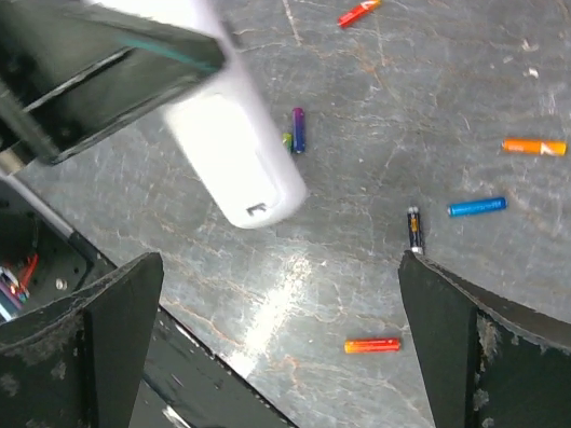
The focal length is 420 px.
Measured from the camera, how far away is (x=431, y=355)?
0.120 m

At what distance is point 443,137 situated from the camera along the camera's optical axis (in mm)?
356

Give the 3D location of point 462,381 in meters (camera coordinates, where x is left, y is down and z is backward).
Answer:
(-0.042, 0.040, -0.100)

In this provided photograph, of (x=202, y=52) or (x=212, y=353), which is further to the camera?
(x=212, y=353)

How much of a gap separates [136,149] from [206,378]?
0.250 m

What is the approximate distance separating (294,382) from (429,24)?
339mm

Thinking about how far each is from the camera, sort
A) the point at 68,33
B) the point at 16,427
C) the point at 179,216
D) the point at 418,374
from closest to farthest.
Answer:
1. the point at 16,427
2. the point at 68,33
3. the point at 418,374
4. the point at 179,216

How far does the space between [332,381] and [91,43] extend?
298 mm

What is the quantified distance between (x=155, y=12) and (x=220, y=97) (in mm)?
41

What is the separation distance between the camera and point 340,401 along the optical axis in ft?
1.120

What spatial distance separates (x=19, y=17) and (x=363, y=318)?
299mm

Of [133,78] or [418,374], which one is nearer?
[133,78]

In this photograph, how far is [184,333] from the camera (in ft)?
1.304

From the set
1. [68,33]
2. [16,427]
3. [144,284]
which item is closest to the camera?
[16,427]

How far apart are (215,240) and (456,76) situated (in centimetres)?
26.3

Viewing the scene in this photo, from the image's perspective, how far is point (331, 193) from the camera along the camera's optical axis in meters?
0.378

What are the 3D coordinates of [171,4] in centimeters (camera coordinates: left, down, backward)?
(4.4, -8.1, -16.2)

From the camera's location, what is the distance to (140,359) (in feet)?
0.422

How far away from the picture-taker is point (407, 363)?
0.331m

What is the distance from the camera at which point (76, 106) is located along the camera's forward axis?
0.174 meters

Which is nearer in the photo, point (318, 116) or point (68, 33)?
point (68, 33)

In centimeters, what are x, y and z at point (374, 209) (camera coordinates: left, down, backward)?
(-7.6, -0.4, -36.3)

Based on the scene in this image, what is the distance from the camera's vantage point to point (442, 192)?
13.68 inches
